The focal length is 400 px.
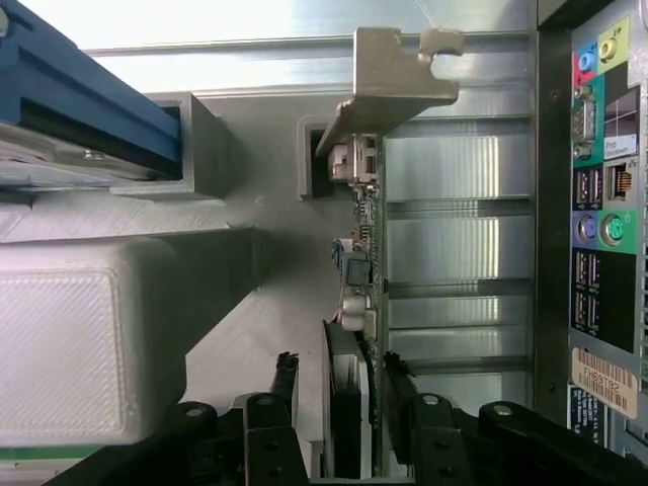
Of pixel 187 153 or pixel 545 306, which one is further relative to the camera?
pixel 545 306

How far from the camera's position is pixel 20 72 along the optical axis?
0.074 m

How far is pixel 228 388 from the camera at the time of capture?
19.8cm

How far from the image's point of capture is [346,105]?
0.077 meters

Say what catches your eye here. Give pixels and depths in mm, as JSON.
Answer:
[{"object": "silver bracket", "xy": [400, 85], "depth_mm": 70}]

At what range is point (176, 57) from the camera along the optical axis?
0.634ft

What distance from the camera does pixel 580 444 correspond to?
8.4 centimetres

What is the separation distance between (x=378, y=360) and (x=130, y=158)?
0.320 feet

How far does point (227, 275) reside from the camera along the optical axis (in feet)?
0.463

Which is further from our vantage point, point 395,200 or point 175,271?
point 395,200

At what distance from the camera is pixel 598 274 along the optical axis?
16.2 cm

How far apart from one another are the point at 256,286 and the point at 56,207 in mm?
104

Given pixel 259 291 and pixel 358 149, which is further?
pixel 259 291

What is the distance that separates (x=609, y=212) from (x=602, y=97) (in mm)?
45

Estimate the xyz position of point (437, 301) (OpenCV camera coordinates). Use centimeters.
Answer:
(5.8, 2.7, 20.0)

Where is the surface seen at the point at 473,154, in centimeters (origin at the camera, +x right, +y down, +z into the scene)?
(7.4, -4.6, 19.4)

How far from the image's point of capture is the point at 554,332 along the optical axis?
183 mm

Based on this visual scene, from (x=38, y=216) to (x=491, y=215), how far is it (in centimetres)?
22.1
